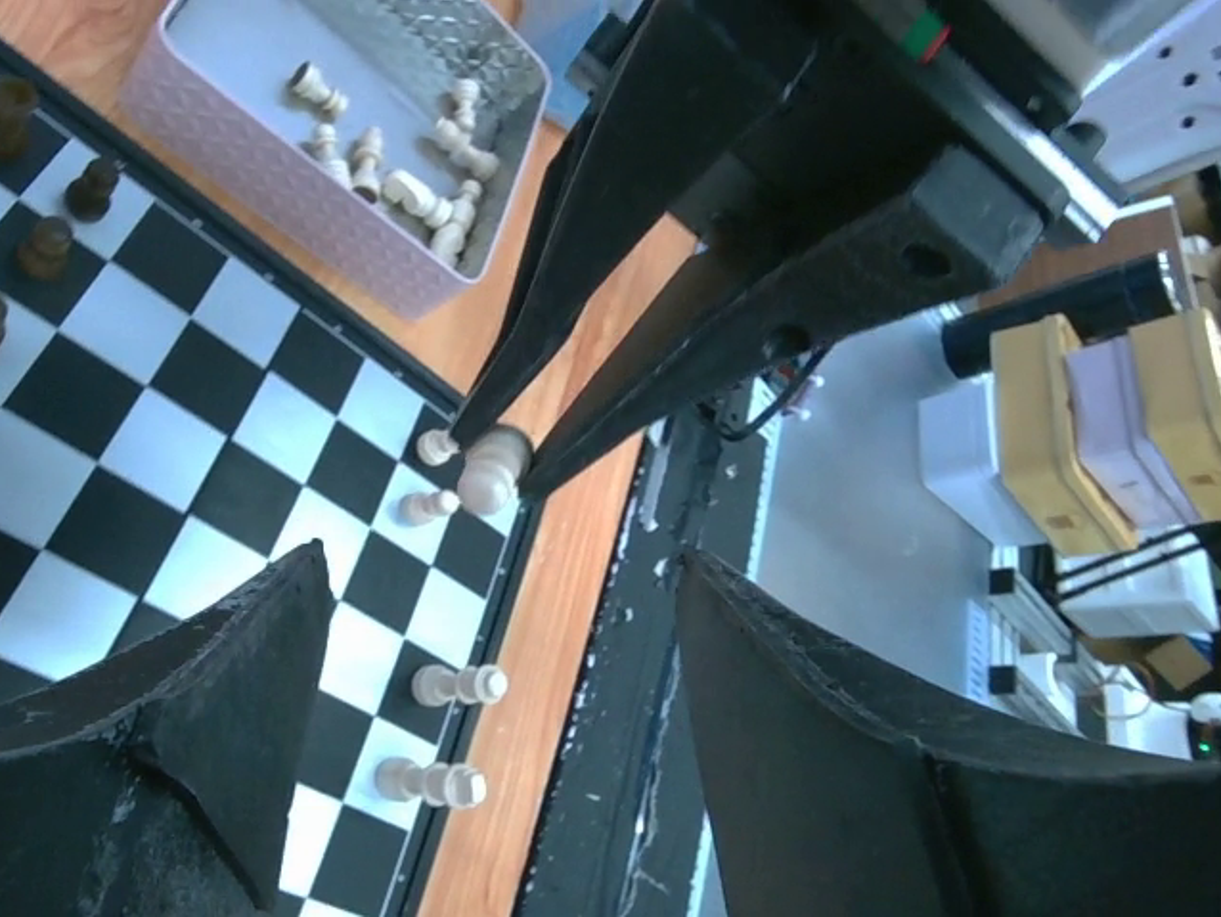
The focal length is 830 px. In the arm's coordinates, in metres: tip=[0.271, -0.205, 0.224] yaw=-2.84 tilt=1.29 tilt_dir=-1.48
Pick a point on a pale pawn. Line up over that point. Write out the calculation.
Pale pawn: at (443, 686)
Spot straight below the gripper: (170, 649)
Offset right in the image ≈ 0.110 m
Offset up in the image ≈ -0.007 m
Image right, in the arm's axes = (cos(yaw), sin(yaw)) = (cos(-2.84), sin(-2.84)) = (-0.955, -0.297)
Image up, in the arm's axes = (-sin(yaw), cos(yaw)) = (0.297, -0.955)
Move = offset right × image right + offset up × image up = 0.110 × (-0.955, -0.297) + (-0.007) × (0.297, -0.955) = (-0.107, -0.026) m
Target = tip + move = (0.271, -0.205) + (-0.107, -0.026) = (0.164, -0.231) m
Distance to move = √((-0.107)² + (-0.026)²) = 0.110 m
Lined up already (within 0.02 m)? 0.110 ≥ 0.02, so no
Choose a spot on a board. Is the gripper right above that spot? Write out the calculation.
Board: at (182, 424)
Spot straight below the gripper: (170, 649)
Offset right in the image ≈ -0.007 m
Offset up in the image ≈ 0.084 m
Image right, in the arm's axes = (cos(yaw), sin(yaw)) = (cos(-2.84), sin(-2.84)) = (-0.955, -0.297)
Image up, in the arm's axes = (-sin(yaw), cos(yaw)) = (0.297, -0.955)
Move = offset right × image right + offset up × image up = -0.007 × (-0.955, -0.297) + 0.084 × (0.297, -0.955) = (0.032, -0.078) m
Target = tip + move = (0.271, -0.205) + (0.032, -0.078) = (0.303, -0.283) m
Distance to move = √(0.032² + (-0.078)²) = 0.084 m
Lined up (within 0.02 m)? 0.084 ≥ 0.02, so no
